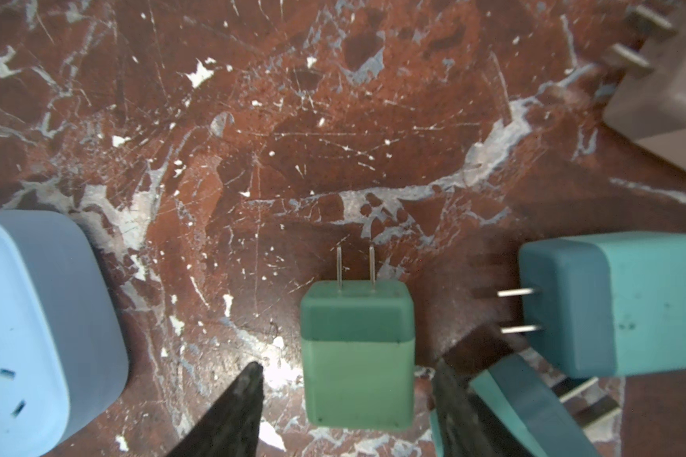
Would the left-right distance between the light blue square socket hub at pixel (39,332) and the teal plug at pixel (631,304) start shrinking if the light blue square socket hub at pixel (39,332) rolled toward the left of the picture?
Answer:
No.
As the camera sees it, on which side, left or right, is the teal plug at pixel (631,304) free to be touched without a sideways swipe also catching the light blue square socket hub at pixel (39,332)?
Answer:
Right.
